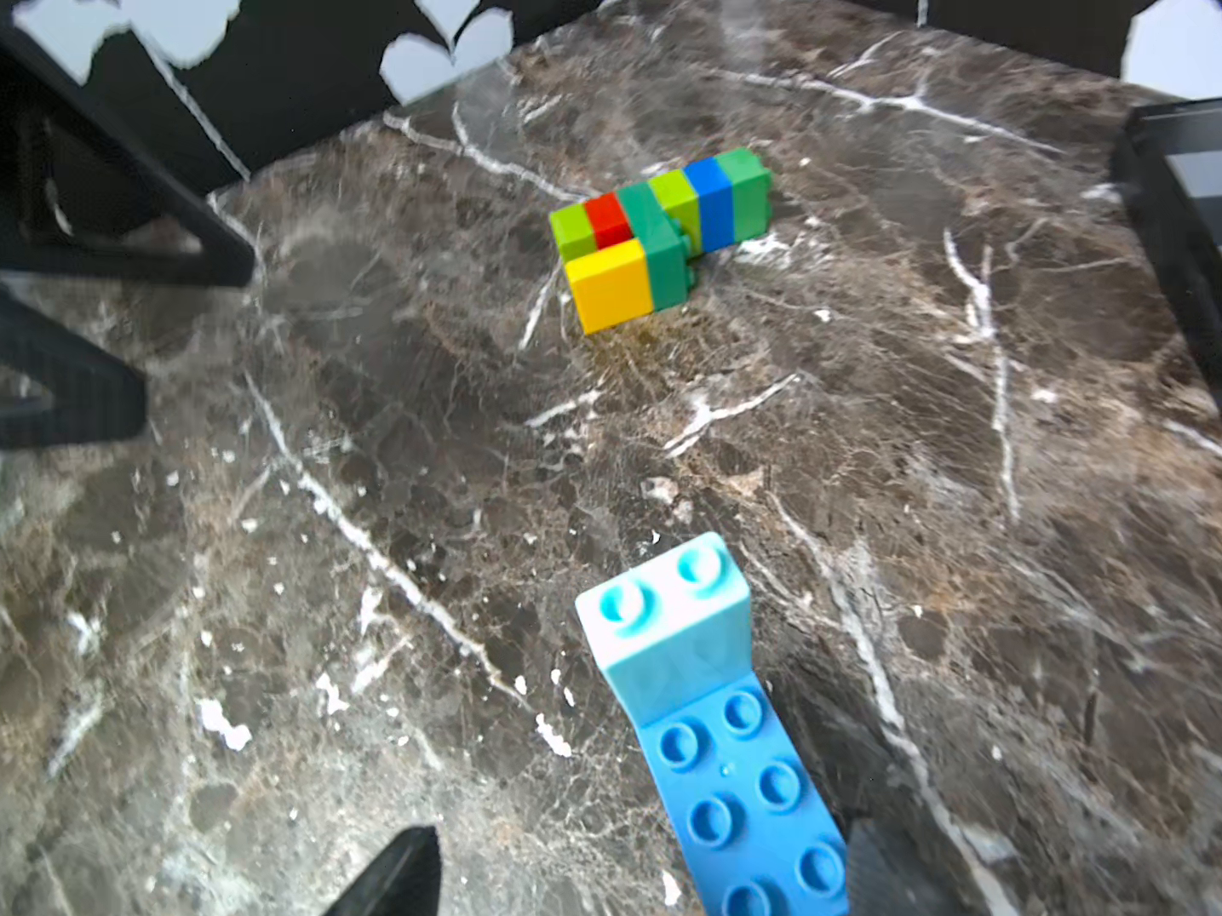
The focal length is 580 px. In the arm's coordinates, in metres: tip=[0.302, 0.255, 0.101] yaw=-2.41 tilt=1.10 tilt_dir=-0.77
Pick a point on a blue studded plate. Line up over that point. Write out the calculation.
Blue studded plate: pixel (743, 815)
Spot straight below the gripper: (676, 907)
Gap right in the image ≈ 0.019 m
Gap up in the image ≈ 0.011 m
Image right, in the arm's axes = (cos(yaw), sin(yaw)) = (cos(-2.41), sin(-2.41)) = (-0.744, -0.668)
Image up, in the arm's axes = (-sin(yaw), cos(yaw)) = (0.668, -0.744)
Move = gap right × image right + gap up × image up = 0.019 × (-0.744, -0.668) + 0.011 × (0.668, -0.744) = (-0.007, -0.021) m
Target = tip + move = (0.302, 0.255) + (-0.007, -0.021) = (0.295, 0.234) m
Length of the move = √((-0.007)² + (-0.021)²) = 0.022 m
Lined up already (within 0.02 m)? 0.022 ≥ 0.02, so no
